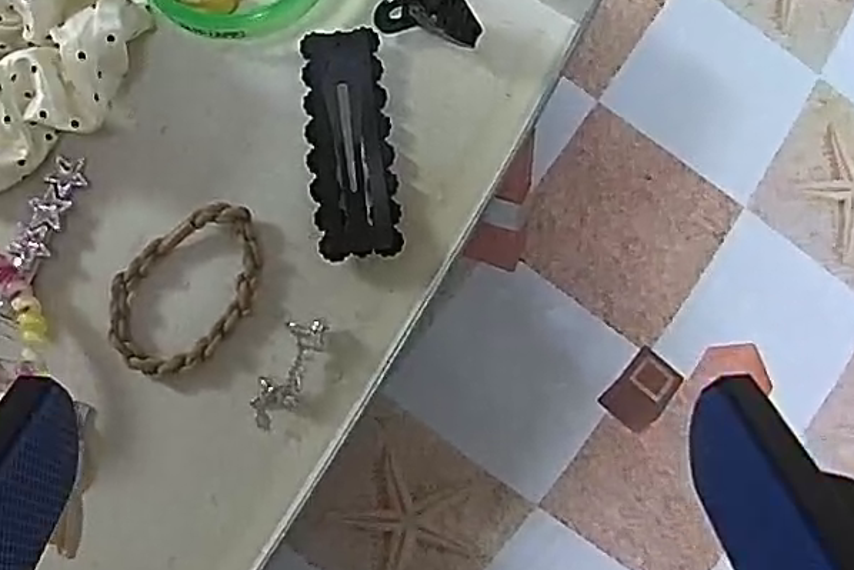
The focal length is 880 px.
Edge to edge, how wide is the jewelry at (154, 253)? No need to be exact. -> 43 mm
Next, the distance between the black scalloped clip at (352, 163) and the jewelry at (154, 253). No need to be exact. -> 76 mm
I need the length of the jewelry at (154, 253). No need to be exact. -> 65 mm
